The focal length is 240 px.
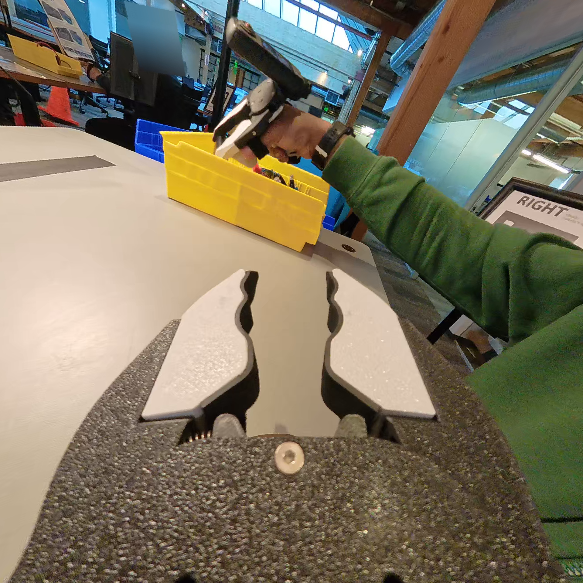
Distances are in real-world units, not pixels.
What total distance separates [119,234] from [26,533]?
0.946 feet

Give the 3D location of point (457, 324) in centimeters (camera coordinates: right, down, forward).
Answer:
(152.2, 30.6, 224.8)

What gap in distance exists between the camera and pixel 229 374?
71 millimetres

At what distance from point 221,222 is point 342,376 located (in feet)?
1.408

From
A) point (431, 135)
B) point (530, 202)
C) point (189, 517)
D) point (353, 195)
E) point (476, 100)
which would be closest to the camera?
point (189, 517)

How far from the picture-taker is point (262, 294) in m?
0.319

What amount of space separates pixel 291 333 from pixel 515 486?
0.234 meters

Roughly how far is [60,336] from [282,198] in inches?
12.78

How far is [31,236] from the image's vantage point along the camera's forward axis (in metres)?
0.258

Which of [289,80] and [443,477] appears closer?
[443,477]

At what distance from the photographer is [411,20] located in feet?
14.319

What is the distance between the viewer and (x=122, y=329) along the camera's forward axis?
0.210 metres

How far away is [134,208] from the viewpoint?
0.376m

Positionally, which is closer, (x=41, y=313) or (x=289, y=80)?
(x=41, y=313)

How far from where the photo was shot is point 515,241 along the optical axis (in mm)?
360

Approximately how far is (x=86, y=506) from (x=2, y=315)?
228 millimetres

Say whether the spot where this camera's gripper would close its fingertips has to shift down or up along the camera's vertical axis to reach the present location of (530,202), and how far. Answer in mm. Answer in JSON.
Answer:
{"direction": "up", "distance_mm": 191}

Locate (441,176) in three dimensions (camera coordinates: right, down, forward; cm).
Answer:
(213.9, -163.4, 347.7)

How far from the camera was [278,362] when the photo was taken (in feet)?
0.785

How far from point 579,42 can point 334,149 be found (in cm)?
334.6

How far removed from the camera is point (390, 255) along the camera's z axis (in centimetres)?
355.6

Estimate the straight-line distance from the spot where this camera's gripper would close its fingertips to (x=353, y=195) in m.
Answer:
0.342

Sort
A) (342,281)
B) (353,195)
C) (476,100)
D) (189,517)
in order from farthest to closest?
1. (476,100)
2. (353,195)
3. (342,281)
4. (189,517)

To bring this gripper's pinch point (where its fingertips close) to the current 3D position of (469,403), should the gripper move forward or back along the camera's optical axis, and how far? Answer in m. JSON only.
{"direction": "back", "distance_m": 0.080}

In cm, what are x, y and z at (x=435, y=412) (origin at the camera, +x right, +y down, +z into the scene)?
(3.6, 3.1, 6.2)

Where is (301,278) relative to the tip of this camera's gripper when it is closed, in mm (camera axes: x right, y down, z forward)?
(17, -11, 243)

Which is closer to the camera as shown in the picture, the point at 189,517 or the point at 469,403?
the point at 189,517
